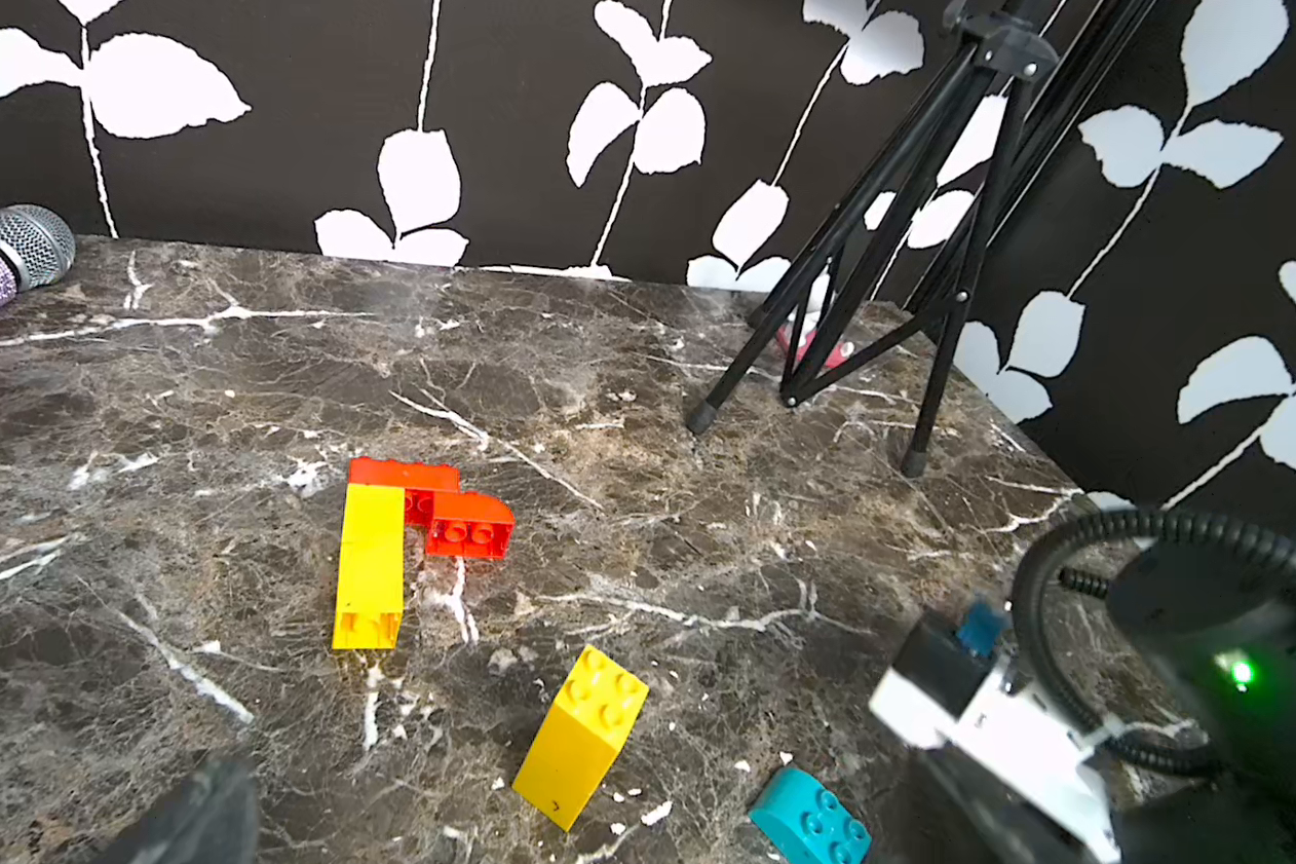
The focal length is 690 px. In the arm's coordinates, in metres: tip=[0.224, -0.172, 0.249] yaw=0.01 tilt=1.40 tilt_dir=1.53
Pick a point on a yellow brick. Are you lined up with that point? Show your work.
Yellow brick: pixel (600, 700)
Where the gripper would land if lowered straight down: below the image
Error right in the image: about 0.061 m
Error up in the image: about 0.110 m
Image right, in the arm's axes = (cos(yaw), sin(yaw)) = (cos(0.01), sin(0.01)) = (1.000, 0.010)
Image up, in the arm's axes = (-sin(yaw), cos(yaw)) = (-0.010, 1.000)
Move = error right * image right + error up * image up = 0.061 * (1.000, 0.010) + 0.110 * (-0.010, 1.000) = (0.060, 0.111) m
New position = tip + move = (0.224, -0.172) + (0.060, 0.111) = (0.284, -0.061) m
Length of the move = sqrt(0.060^2 + 0.111^2) = 0.126 m
Lined up (within 0.02 m)? 0.126 >= 0.02, so no
